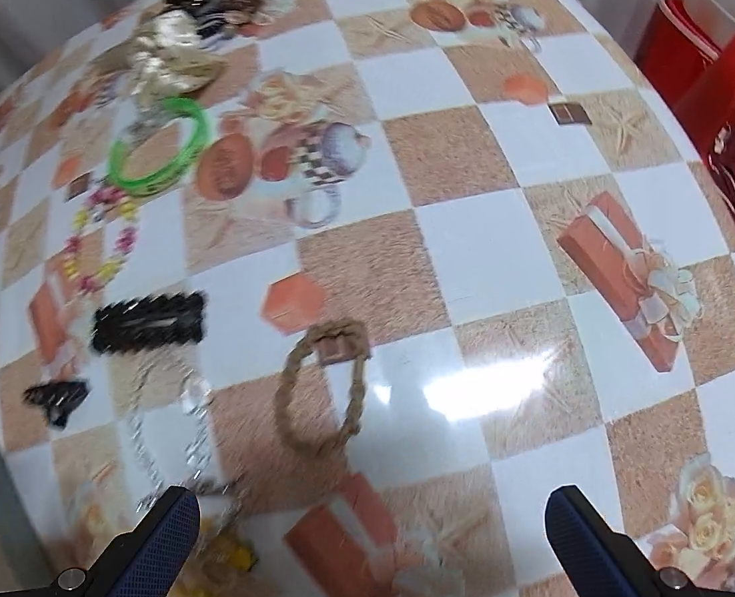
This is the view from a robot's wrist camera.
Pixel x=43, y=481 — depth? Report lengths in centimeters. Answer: 18.9 cm
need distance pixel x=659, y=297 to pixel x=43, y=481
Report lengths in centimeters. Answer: 39.5 cm
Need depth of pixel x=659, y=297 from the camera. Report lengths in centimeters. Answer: 18.6 cm
